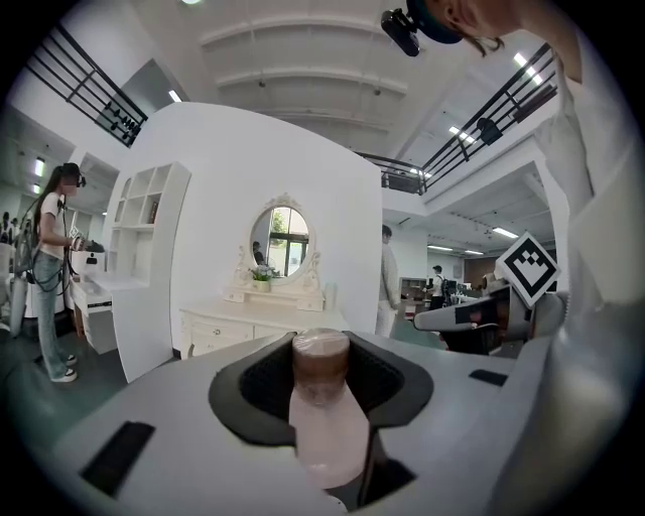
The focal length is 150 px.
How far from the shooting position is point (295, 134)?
4.085 feet

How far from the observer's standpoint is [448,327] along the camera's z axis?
0.459 feet

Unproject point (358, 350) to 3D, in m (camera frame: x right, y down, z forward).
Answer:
(0.023, 0.057, 0.084)

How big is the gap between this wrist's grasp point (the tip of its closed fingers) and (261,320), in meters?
0.72

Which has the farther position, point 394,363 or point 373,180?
point 373,180

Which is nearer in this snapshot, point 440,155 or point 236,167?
point 236,167

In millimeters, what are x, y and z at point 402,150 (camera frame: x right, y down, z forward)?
(2418, -3189, 3652)

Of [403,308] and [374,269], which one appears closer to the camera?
[374,269]

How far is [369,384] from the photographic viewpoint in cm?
7.1

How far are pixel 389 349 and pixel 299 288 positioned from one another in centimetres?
105.8

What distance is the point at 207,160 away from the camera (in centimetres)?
118.9

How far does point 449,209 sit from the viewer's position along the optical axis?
2.40 m

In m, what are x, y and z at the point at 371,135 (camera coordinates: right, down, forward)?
(1.633, -3.984, 4.033)

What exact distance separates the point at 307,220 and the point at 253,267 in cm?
54.5

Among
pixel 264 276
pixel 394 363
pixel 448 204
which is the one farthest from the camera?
pixel 448 204

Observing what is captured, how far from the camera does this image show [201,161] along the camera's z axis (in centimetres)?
118.6

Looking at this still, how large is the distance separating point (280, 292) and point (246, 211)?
2.350ft

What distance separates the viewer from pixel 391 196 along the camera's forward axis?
114.01 inches

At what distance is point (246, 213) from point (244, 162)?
1.740 feet

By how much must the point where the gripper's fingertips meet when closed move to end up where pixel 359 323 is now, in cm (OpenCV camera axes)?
(29.1, 45.9, 101.2)

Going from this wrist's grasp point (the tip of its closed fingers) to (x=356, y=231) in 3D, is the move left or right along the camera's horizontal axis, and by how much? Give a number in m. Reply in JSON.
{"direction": "right", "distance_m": 0.274}

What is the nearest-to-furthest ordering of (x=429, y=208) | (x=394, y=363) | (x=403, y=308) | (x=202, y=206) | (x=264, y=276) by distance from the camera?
(x=394, y=363)
(x=264, y=276)
(x=202, y=206)
(x=429, y=208)
(x=403, y=308)

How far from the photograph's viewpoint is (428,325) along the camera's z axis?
0.16 m

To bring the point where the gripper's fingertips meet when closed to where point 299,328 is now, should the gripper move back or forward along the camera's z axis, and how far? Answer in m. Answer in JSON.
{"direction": "forward", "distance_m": 0.568}

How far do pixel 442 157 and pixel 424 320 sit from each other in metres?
4.00

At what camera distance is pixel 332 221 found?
3.856 ft

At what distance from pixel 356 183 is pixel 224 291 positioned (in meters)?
1.35
